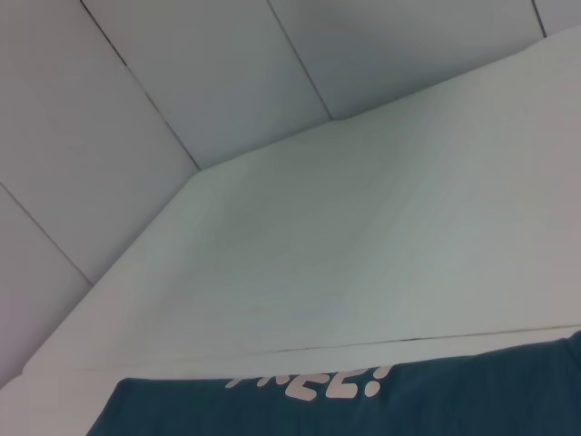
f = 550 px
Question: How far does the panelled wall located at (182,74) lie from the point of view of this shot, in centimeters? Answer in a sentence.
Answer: From where the picture was taken, the panelled wall located at (182,74) is about 113.3cm away.

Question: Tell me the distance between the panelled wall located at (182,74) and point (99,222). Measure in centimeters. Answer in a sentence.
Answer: As the crow flies, the panelled wall located at (182,74) to point (99,222) is 34.4cm.

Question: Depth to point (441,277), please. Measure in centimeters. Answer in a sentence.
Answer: Looking through the camera, point (441,277) is about 51.6cm away.

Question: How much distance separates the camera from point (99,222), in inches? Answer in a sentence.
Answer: Measured from the camera, point (99,222) is 43.0in away.

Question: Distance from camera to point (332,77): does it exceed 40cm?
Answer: yes

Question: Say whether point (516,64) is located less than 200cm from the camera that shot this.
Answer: yes

